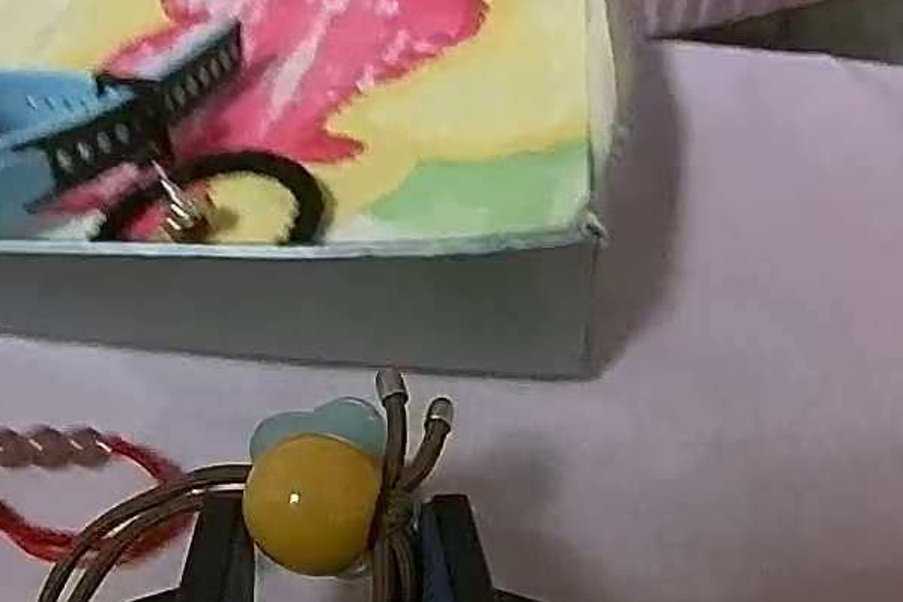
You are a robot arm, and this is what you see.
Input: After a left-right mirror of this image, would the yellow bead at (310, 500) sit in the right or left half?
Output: right
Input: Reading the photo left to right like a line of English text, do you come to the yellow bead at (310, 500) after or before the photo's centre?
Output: before
